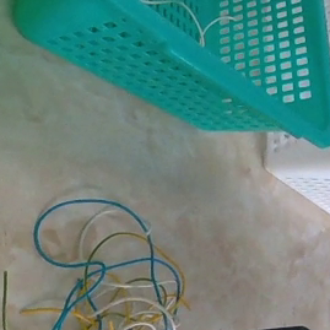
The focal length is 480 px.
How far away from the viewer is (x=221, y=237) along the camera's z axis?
1.329 ft

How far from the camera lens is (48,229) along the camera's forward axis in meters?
0.280

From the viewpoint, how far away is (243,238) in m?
0.431

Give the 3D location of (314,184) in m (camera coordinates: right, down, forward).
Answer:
(0.144, 0.019, 0.464)

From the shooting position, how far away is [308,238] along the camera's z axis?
0.527m

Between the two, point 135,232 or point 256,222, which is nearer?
point 135,232

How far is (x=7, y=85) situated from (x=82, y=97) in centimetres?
5.6

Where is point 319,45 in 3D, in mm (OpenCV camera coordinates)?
(128, -98, 393)

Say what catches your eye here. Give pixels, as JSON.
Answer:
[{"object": "cables", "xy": [100, 322]}]

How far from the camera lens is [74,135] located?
31.0 centimetres

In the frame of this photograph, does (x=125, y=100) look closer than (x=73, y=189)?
No

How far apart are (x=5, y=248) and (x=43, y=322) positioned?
4.6 cm

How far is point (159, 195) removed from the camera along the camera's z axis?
0.358 m

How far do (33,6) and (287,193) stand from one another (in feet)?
1.116

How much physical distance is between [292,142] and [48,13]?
27.5 cm

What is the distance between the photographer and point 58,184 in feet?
0.960

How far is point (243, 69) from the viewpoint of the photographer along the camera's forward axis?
1.379 ft

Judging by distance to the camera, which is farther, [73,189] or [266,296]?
[266,296]
